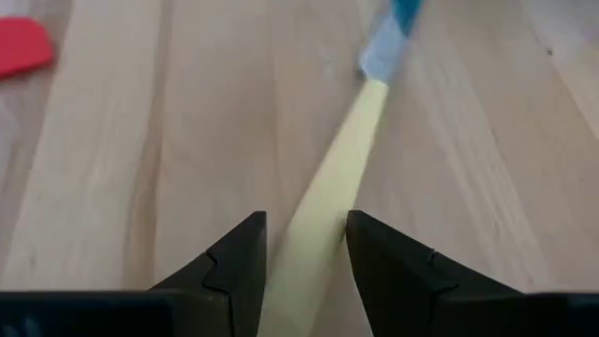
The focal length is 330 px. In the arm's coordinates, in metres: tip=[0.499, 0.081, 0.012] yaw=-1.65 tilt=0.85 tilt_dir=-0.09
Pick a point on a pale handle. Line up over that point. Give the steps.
Pale handle: at (326, 211)
Going straight down, the gripper lands at: (303, 230)
Offset right in the picture ≈ 0.008 m
Offset up in the picture ≈ 0.007 m
Picture right, in the arm's axes = (cos(yaw), sin(yaw)) = (cos(-1.65), sin(-1.65)) = (-0.079, -0.997)
Picture up, in the arm's axes = (-sin(yaw), cos(yaw)) = (0.997, -0.079)
Move = offset right × picture right + offset up × picture up = 0.008 × (-0.079, -0.997) + 0.007 × (0.997, -0.079) = (0.006, -0.009) m
Target = tip + move = (0.499, 0.081) + (0.006, -0.009) = (0.505, 0.072) m
Distance to move = √(0.006² + (-0.009)²) = 0.011 m
Lined up already (within 0.02 m)? 0.011 < 0.02, so yes
